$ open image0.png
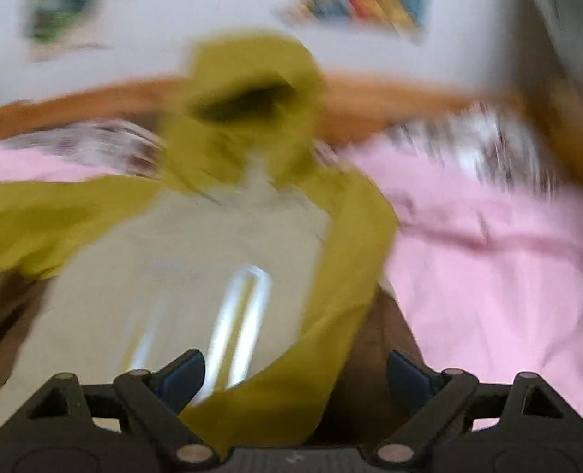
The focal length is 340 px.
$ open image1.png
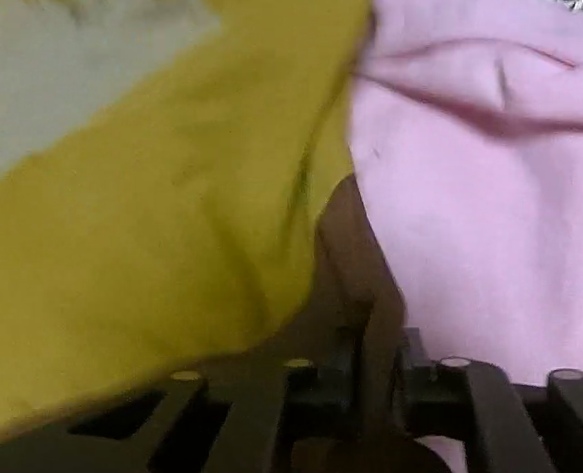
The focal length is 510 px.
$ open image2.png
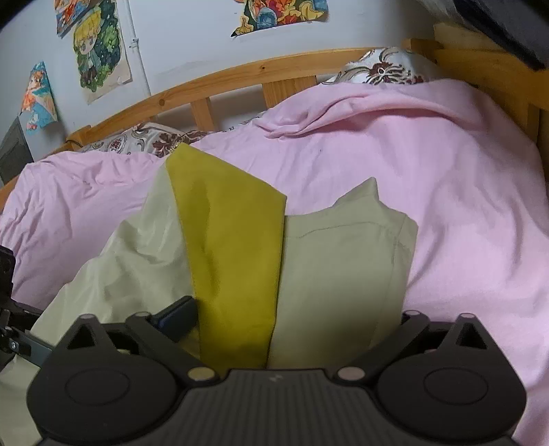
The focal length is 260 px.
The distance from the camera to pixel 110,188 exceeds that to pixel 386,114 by 25 centimetres.
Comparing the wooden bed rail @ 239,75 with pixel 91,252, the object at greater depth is the wooden bed rail @ 239,75.
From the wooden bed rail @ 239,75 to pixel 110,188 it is 38 centimetres.
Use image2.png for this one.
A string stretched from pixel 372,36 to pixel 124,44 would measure 69 centimetres.
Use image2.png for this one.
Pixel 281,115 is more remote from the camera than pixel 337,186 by 14 centimetres.
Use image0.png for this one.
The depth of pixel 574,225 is 26 centimetres.
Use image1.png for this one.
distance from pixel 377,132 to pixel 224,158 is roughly 7 centimetres
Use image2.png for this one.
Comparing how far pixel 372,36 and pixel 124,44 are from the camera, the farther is pixel 124,44.
